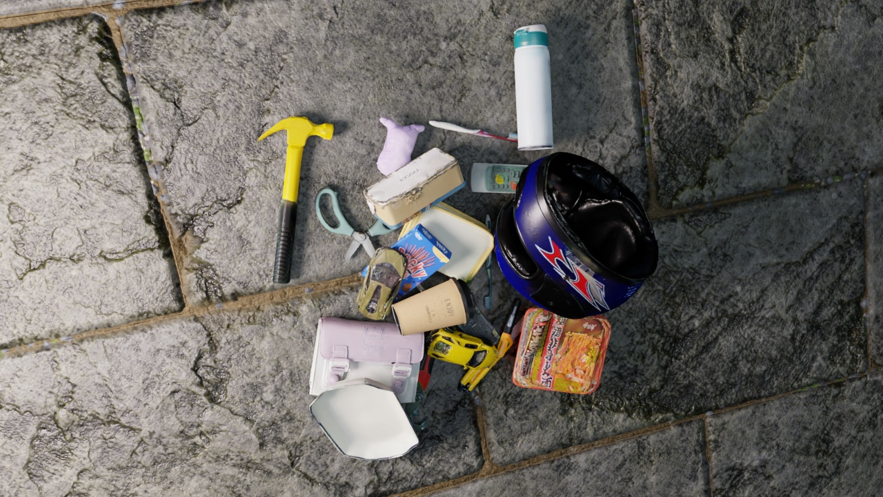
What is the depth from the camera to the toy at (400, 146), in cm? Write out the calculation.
Edges: (387, 118), (387, 175)
Actual size across the line of sight ~ 10.5 cm
Size in the image = 175 - 118 = 57 px
Focal length ~ 630 px
Depth = focal length * actual size / size in the image = 630 * 10.5 / 57 = 116.1 cm
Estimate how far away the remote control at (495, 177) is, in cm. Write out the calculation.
Edges: (470, 176), (519, 179)
Actual size across the line of sight ~ 9.3 cm
Size in the image = sqrt((519 - 470)**2 + (179 - 176)**2) = 49 px
Depth = focal length * actual size / size in the image = 630 * 9.3 / 49 = 119.6 cm
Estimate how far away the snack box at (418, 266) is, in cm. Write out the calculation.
Edges: (394, 300), (451, 253)
Actual size across the line of sight ~ 13.5 cm
Size in the image = sqrt((451 - 394)**2 + (300 - 253)**2) = 74 px
Depth = focal length * actual size / size in the image = 630 * 13.5 / 74 = 114.9 cm
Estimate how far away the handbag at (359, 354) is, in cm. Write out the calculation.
Edges: (311, 360), (422, 359)
Actual size across the line of sight ~ 20.8 cm
Size in the image = sqrt((422 - 311)**2 + (360 - 359)**2) = 111 px
Depth = focal length * actual size / size in the image = 630 * 20.8 / 111 = 118.1 cm
